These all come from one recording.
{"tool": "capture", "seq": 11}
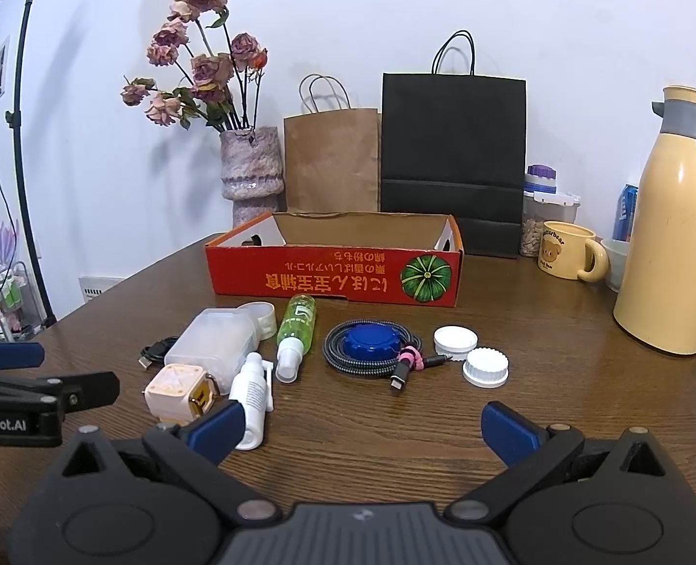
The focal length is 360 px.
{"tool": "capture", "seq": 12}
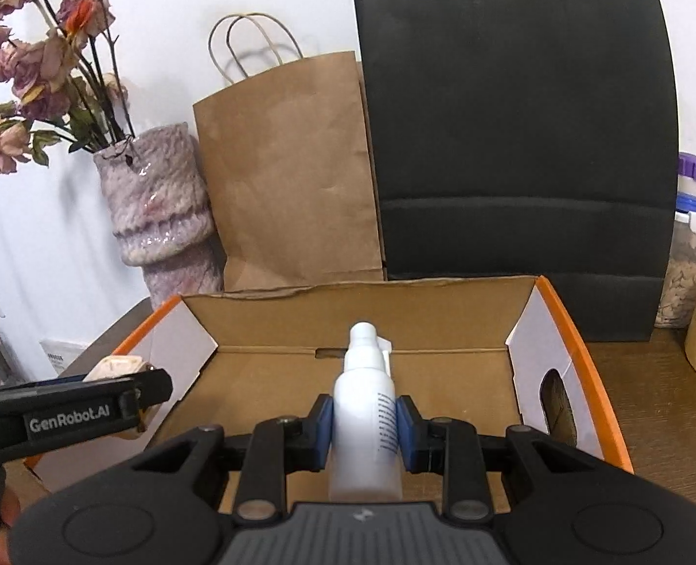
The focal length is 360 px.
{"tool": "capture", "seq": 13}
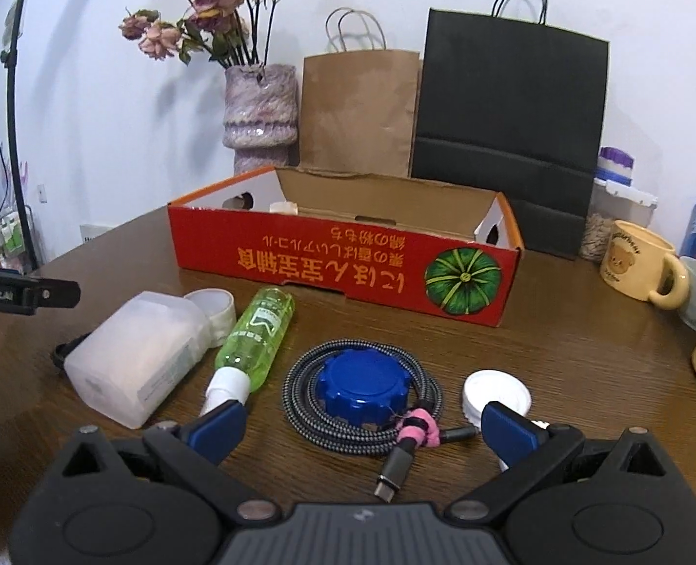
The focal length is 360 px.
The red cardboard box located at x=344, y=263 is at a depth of 29.6cm.
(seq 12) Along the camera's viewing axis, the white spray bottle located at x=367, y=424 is 12.0cm out.
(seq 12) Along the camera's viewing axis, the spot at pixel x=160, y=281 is 40.0cm out.
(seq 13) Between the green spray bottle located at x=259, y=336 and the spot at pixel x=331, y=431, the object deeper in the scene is the green spray bottle located at x=259, y=336.
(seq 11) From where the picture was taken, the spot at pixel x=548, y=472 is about 6.0cm away.
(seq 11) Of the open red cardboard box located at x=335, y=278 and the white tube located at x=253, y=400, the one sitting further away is the open red cardboard box.
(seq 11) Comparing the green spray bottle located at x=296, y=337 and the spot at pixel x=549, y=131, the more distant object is the spot at pixel x=549, y=131.
